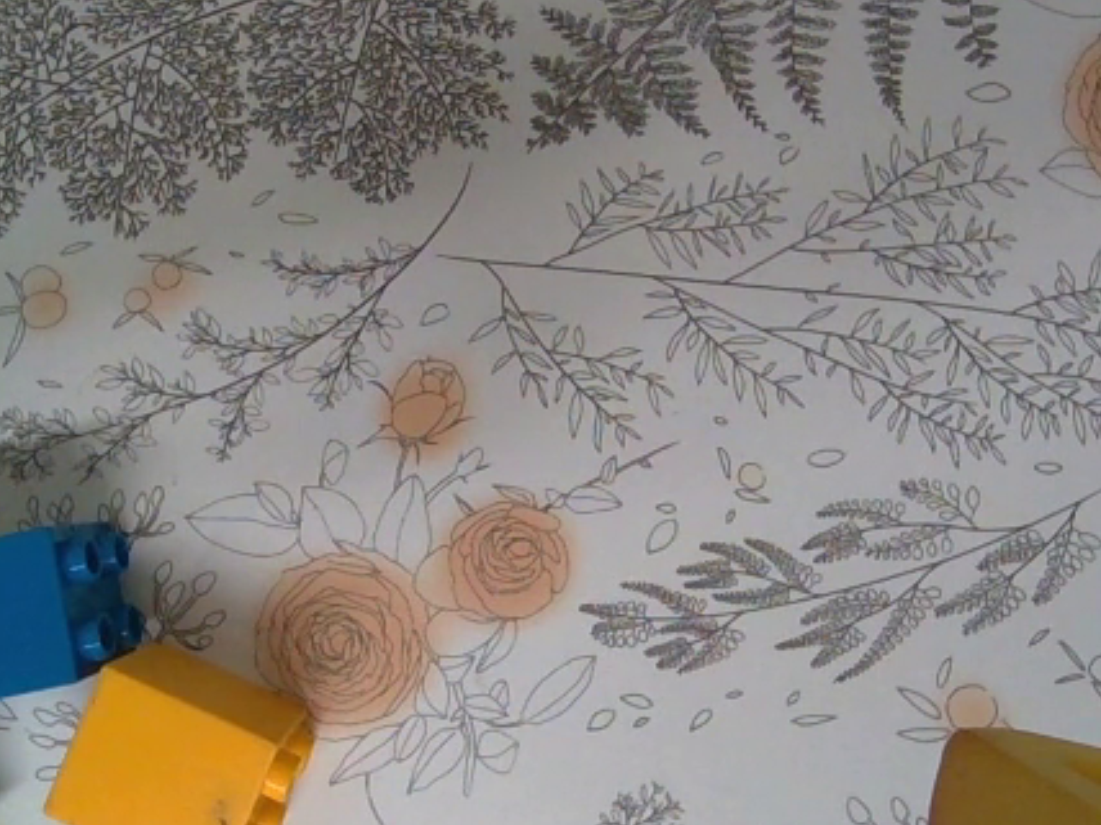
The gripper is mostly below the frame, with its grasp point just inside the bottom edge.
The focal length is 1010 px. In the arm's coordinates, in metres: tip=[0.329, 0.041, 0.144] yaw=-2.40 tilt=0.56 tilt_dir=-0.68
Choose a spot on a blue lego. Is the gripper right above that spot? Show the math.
Blue lego: pixel (1, 615)
Where the gripper would land: (485, 636)
Error right in the picture ≈ -0.094 m
Error up in the picture ≈ 0.008 m
Picture right, in the arm's axes = (cos(yaw), sin(yaw)) = (cos(-2.40), sin(-2.40)) = (-0.737, -0.675)
Picture up, in the arm's axes = (-sin(yaw), cos(yaw)) = (0.675, -0.737)
Move = error right × picture right + error up × picture up = -0.094 × (-0.737, -0.675) + 0.008 × (0.675, -0.737) = (0.075, 0.058) m
New position = tip + move = (0.329, 0.041) + (0.075, 0.058) = (0.404, 0.099) m
Distance to move = √(0.075² + 0.058²) = 0.095 m
Lined up (within 0.02 m)? 0.095 ≥ 0.02, so no
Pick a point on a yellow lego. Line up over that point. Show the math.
Yellow lego: pixel (181, 764)
Where the gripper would land: (485, 636)
Error right in the picture ≈ -0.059 m
Error up in the picture ≈ -0.021 m
Picture right, in the arm's axes = (cos(yaw), sin(yaw)) = (cos(-2.40), sin(-2.40)) = (-0.737, -0.675)
Picture up, in the arm's axes = (-sin(yaw), cos(yaw)) = (0.675, -0.737)
Move = error right × picture right + error up × picture up = -0.059 × (-0.737, -0.675) + (-0.021) × (0.675, -0.737) = (0.029, 0.055) m
New position = tip + move = (0.329, 0.041) + (0.029, 0.055) = (0.358, 0.096) m
Distance to move = √(0.029² + 0.055²) = 0.062 m
Lined up to begin with (within 0.02 m)? 0.062 ≥ 0.02, so no
